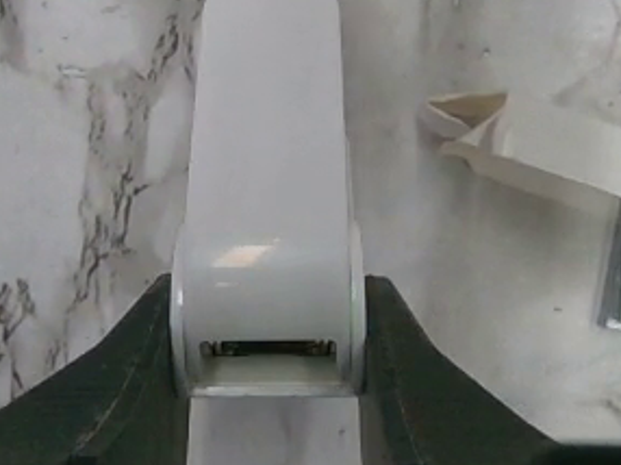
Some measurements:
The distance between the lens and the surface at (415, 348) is 11.0 centimetres.
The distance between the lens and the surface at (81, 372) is 9.9 centimetres.
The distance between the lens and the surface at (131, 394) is 9.5 centimetres.
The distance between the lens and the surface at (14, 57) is 19.2 centimetres.
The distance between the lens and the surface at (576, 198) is 18.8 centimetres.
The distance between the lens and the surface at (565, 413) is 19.0 centimetres.
